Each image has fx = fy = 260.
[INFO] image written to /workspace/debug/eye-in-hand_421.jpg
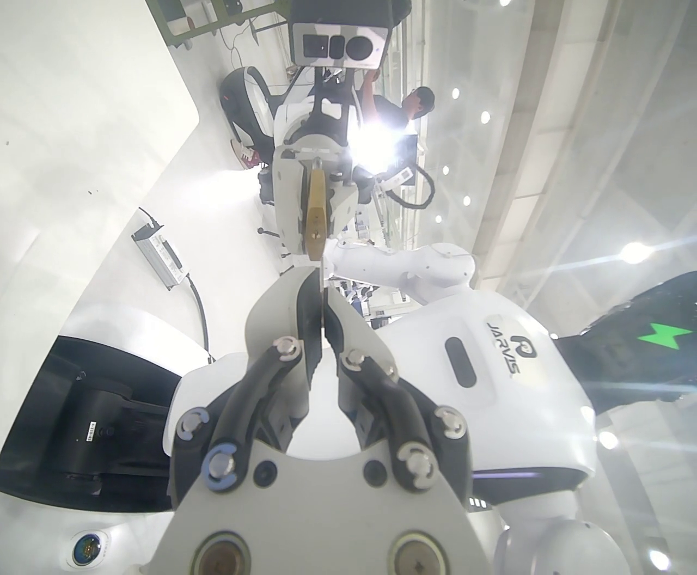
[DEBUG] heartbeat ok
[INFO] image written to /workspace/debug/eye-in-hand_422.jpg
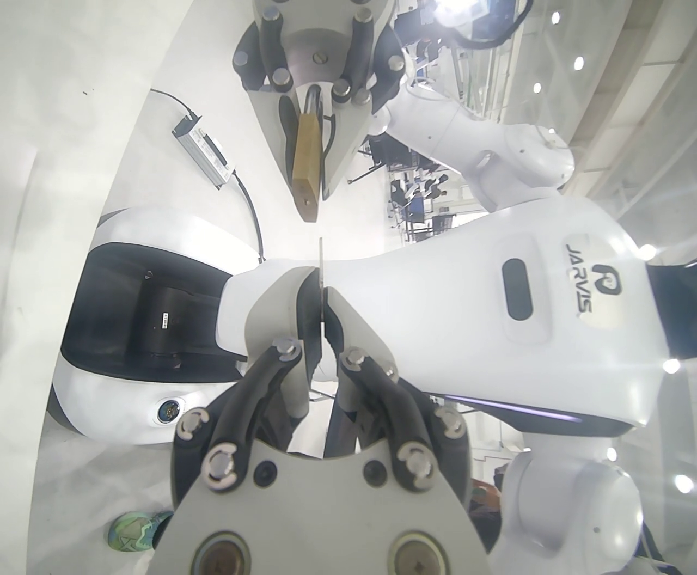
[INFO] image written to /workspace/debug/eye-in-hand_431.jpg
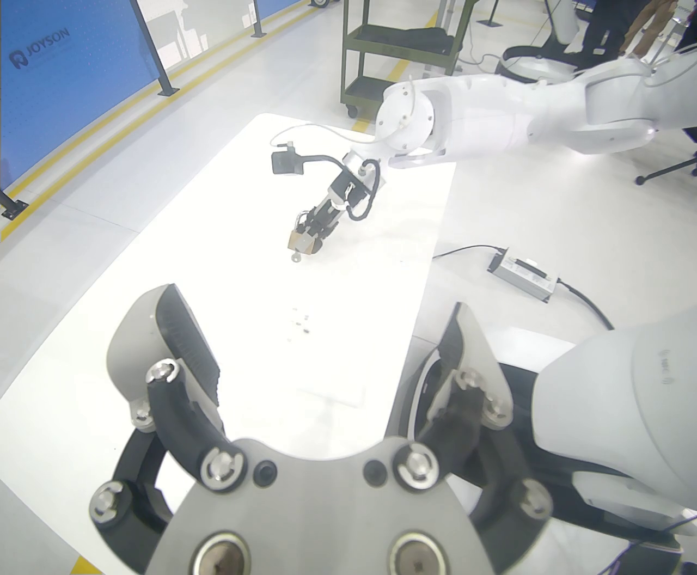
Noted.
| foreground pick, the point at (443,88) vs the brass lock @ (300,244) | The point at (443,88). |
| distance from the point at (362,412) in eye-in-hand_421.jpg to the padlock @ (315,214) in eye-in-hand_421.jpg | 0.10 meters. |
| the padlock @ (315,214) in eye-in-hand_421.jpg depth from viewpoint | 0.14 meters. |
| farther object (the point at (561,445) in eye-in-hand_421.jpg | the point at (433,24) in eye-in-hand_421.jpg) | The point at (433,24) in eye-in-hand_421.jpg. |
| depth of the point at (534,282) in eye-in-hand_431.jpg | 1.10 meters. |
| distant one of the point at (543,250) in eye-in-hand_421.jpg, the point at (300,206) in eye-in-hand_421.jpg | The point at (543,250) in eye-in-hand_421.jpg. |
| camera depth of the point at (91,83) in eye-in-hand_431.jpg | 1.53 meters. |
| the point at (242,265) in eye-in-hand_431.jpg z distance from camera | 0.50 meters. |
